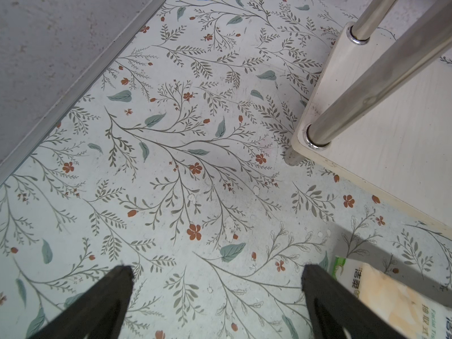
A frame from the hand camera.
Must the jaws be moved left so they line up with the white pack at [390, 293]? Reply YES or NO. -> NO.
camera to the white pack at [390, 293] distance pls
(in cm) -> 17.2 centimetres.
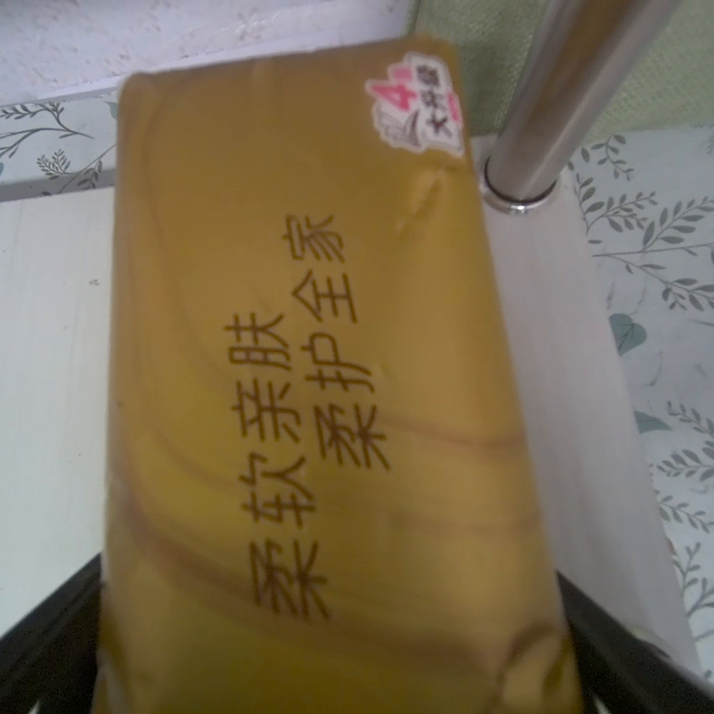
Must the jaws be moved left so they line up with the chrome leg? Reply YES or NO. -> NO.
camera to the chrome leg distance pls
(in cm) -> 11.6 centimetres.
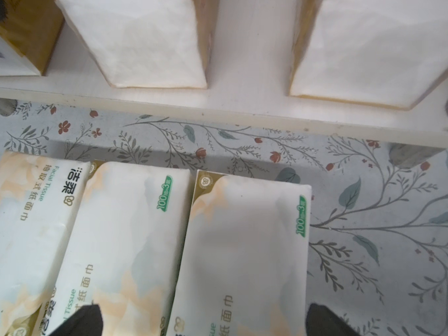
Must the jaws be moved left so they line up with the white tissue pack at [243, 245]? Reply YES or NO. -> NO.
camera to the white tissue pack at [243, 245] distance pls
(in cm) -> 15.2 centimetres.
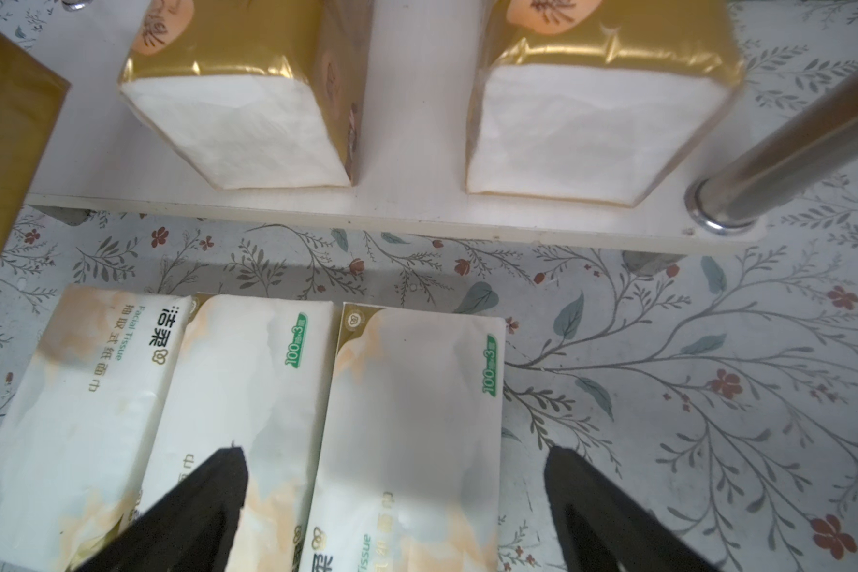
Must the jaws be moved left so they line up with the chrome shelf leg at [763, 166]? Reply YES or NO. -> NO.
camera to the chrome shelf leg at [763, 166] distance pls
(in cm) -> 12.9 centimetres.
